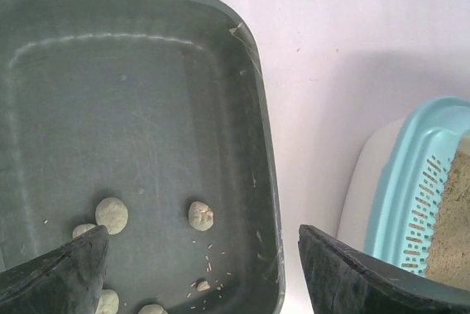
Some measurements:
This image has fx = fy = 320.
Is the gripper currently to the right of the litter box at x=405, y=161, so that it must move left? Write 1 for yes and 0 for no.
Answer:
0
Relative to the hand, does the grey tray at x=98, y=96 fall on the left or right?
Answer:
Left
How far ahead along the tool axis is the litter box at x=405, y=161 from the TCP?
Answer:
6.5 inches
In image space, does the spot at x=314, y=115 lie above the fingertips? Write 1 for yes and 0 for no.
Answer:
1
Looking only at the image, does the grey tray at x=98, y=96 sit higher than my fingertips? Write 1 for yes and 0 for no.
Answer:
1
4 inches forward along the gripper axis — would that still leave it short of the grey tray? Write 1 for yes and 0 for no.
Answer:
1
